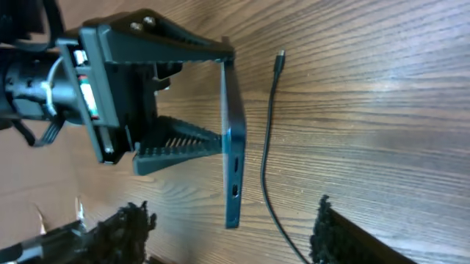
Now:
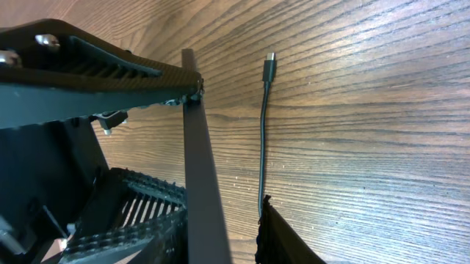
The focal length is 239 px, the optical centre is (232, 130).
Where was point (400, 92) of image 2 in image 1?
[372, 84]
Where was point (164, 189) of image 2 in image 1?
[197, 130]
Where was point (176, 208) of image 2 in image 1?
[205, 142]
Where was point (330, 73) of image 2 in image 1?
[324, 68]
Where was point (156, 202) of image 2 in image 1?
[190, 139]
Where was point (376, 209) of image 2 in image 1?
[351, 174]
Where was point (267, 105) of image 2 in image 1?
[275, 90]
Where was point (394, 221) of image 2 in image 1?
[363, 183]
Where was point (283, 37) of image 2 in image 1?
[291, 39]
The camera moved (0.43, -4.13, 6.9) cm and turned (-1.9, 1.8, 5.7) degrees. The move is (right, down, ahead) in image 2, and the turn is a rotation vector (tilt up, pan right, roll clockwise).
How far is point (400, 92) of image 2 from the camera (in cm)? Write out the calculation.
Same point in image 1: (372, 84)
Lens distortion: small
Without the rotation = (372, 84) rotated by (1.9, -1.8, -5.7) degrees = (358, 63)
Parallax in x = 358 - 400 = -42 px
Pixels from centre = 358 - 232 = 126 px
Depth = (focal length * move right - pixels from centre * move ahead) / parallax = (239 * 0.43 - 126 * 6.9) / (-42) = (102.77 - 869.4) / (-42) = -766.63 / (-42) = 18.3 cm
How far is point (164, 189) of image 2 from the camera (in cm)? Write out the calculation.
Same point in image 1: (197, 130)
Lens distortion: small
Without the rotation = (197, 130) rotated by (1.9, -1.8, -5.7) degrees = (189, 126)
Parallax in y = 126 - 189 = -63 px
Pixels from centre = 126 - 130 = -4 px
Depth = (focal length * move down - pixels from centre * move ahead) / parallax = (239 * (-4.13) - (-4) * 6.9) / (-63) = (-987.07 - (-27.6)) / (-63) = -959.47 / (-63) = 15.2 cm
